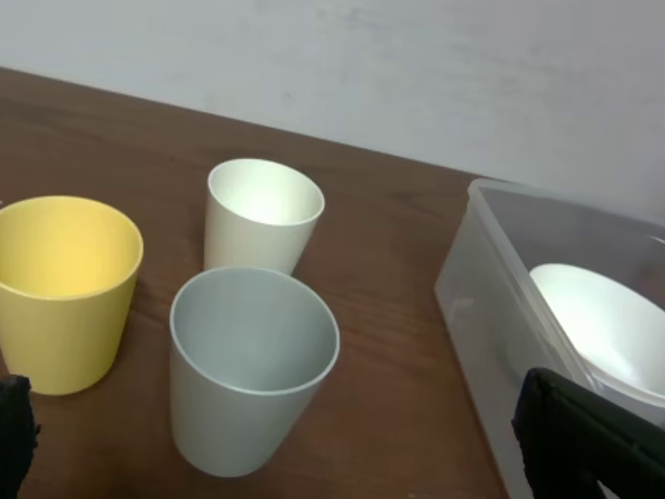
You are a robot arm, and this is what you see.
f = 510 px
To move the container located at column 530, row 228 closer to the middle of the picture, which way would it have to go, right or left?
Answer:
Left
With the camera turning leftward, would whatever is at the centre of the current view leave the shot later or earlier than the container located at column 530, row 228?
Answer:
Later
